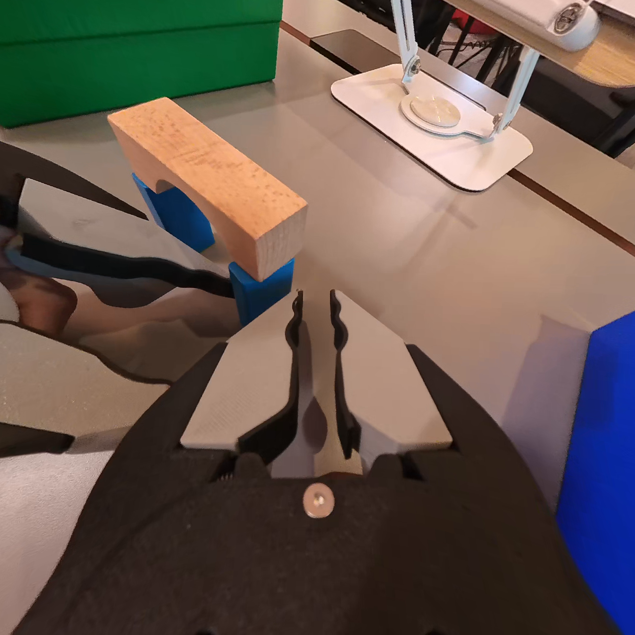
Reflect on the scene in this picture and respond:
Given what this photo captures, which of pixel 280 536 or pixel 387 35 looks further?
pixel 387 35

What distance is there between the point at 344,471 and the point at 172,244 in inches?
5.78

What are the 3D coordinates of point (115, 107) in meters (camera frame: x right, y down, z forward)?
(-0.190, -0.197, 0.250)

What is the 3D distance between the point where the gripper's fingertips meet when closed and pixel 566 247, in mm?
270

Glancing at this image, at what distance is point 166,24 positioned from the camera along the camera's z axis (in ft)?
0.73

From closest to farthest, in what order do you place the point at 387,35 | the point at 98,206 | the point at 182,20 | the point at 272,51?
1. the point at 98,206
2. the point at 182,20
3. the point at 272,51
4. the point at 387,35

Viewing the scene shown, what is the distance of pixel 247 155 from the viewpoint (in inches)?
9.91

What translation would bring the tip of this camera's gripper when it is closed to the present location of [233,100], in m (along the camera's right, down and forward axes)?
(-0.091, -0.220, 0.135)

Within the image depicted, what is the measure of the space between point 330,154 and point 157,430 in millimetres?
286

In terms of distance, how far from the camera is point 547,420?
0.18m

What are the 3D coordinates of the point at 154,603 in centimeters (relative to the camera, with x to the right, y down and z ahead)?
(-2.4, 4.1, 3.8)

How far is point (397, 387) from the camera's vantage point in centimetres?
7.8

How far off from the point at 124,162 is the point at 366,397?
0.908 feet

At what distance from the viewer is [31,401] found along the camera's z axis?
73 mm

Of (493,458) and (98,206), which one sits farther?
(98,206)

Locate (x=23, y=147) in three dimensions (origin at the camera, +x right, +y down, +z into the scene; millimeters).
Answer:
(-237, -138, 215)

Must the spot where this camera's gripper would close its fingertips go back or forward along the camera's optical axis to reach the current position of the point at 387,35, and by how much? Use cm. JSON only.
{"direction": "forward", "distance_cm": 27.9}

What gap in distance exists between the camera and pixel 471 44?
2.15 metres

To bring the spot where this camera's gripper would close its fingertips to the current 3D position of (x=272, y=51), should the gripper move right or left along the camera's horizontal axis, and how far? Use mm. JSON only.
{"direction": "left", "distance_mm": 48}

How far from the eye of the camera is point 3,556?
113 millimetres

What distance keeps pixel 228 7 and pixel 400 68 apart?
0.817ft

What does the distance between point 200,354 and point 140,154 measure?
105mm

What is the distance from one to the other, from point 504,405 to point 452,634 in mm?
177

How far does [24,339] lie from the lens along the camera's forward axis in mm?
77

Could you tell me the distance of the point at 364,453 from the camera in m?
0.07

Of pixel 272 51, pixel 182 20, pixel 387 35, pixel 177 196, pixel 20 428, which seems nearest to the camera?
pixel 20 428

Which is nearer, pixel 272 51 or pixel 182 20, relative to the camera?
pixel 182 20
